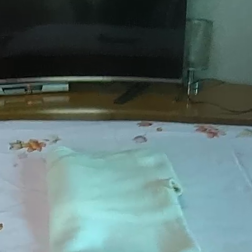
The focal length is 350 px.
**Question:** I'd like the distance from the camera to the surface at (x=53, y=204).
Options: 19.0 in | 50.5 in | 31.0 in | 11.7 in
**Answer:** 19.0 in

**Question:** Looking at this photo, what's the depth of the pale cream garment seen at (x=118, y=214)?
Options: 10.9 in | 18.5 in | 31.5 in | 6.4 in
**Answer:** 18.5 in

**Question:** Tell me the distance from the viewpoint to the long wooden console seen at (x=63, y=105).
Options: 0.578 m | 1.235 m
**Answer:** 1.235 m

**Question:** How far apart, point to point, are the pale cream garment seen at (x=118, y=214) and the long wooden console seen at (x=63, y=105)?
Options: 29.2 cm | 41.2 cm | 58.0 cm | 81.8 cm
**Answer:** 81.8 cm

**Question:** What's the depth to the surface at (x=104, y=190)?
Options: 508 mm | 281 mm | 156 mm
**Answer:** 508 mm

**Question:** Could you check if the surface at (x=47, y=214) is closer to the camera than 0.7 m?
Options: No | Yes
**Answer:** Yes

